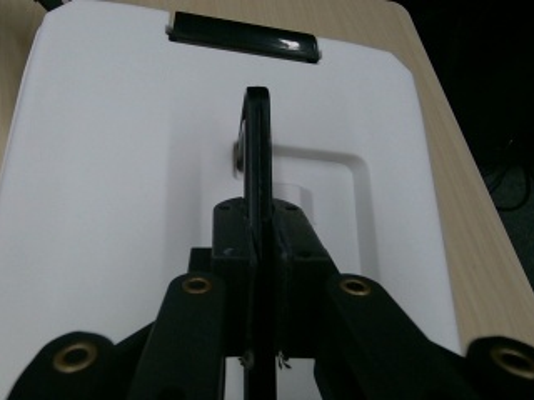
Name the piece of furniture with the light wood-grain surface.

a table

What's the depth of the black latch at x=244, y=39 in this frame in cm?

14.9

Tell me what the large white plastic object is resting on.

The large white plastic object is on a light wooden table.

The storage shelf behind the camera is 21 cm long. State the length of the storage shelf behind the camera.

21 cm

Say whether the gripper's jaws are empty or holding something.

holding something

